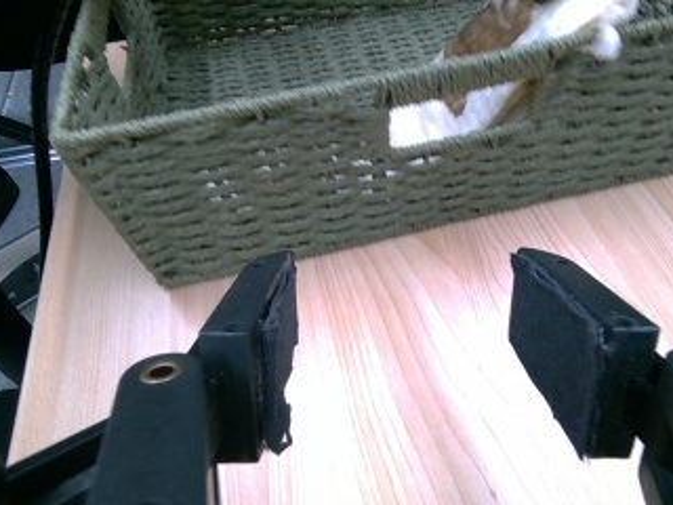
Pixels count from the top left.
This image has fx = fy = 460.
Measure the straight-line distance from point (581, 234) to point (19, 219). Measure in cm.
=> 132.1
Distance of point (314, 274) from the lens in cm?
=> 28.9
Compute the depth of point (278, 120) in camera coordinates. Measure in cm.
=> 21.3
